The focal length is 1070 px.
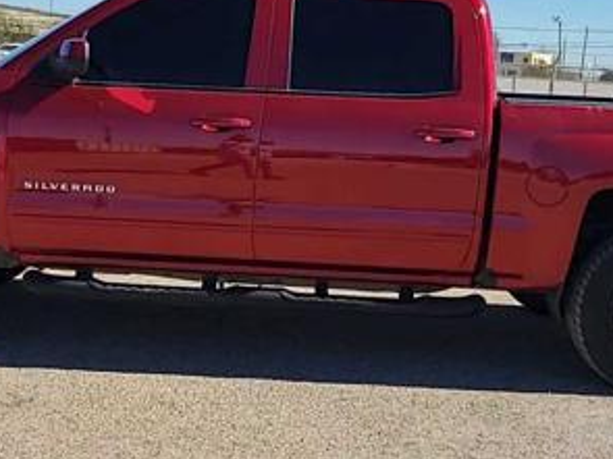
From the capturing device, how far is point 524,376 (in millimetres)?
5758

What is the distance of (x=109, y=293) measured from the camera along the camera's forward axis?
18.5 ft

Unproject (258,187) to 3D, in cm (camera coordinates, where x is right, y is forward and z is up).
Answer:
(-24, 538, 21)

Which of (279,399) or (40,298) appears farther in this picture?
(40,298)

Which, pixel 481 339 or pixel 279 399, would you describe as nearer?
pixel 279 399

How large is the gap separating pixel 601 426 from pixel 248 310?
2579 millimetres

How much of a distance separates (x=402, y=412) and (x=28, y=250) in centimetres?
210

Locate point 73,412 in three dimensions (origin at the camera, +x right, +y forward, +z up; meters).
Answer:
(-1.05, 4.88, -0.82)

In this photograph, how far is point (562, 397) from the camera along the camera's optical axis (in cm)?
544

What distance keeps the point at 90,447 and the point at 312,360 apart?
1701 mm

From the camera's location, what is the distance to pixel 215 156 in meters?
5.36

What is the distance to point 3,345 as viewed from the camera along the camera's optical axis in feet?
19.4

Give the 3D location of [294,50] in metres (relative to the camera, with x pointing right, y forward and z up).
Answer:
(-0.06, 5.45, 0.92)

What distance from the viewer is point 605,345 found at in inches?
216

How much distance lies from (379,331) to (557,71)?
47.7 m

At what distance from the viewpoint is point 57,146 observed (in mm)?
5387

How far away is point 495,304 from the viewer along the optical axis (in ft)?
24.5

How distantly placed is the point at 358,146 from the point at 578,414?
167cm

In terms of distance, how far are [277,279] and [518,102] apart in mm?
1537

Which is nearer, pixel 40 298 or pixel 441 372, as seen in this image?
pixel 441 372

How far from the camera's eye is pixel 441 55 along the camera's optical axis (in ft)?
17.9
